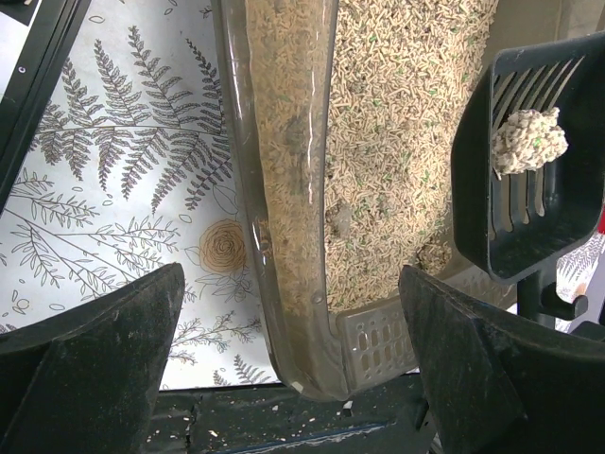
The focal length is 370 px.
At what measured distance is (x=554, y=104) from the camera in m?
0.194

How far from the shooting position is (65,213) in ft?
0.666

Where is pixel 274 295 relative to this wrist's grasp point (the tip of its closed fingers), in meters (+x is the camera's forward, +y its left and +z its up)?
(0.050, 0.010, -0.017)

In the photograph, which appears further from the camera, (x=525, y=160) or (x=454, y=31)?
(x=454, y=31)

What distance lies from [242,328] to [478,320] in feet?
0.722

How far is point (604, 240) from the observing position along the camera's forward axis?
577 mm

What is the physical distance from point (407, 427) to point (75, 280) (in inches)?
16.26

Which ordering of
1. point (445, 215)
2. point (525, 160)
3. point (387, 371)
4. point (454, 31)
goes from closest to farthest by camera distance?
point (525, 160), point (387, 371), point (454, 31), point (445, 215)

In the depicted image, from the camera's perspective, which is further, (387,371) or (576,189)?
(387,371)

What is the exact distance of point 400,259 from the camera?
0.341 metres

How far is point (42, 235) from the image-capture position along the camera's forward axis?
0.201 metres

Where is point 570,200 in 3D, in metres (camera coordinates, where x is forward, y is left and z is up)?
(0.219, -0.165, 0.018)

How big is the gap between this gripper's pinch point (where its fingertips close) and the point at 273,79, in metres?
0.079

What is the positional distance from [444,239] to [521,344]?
1.033 feet

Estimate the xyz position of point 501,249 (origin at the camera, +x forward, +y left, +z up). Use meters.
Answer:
(0.202, -0.113, -0.010)

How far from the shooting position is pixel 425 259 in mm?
352

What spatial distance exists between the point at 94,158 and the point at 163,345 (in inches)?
4.99

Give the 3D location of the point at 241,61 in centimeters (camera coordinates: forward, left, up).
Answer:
(15.1, 2.2, 6.9)

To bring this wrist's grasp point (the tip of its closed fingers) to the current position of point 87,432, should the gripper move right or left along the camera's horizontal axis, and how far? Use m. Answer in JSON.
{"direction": "left", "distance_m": 0.045}

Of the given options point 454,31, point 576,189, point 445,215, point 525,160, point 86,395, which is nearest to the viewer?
point 86,395

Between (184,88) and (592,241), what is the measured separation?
626mm

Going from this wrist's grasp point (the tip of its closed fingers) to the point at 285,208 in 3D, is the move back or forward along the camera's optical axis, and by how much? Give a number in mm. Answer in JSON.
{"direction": "forward", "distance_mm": 23}

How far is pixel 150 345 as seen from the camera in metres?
0.117

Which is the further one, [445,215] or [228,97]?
[445,215]

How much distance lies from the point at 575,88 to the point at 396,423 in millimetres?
387

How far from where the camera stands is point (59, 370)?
0.236 ft

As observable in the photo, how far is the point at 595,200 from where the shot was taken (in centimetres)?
21.1
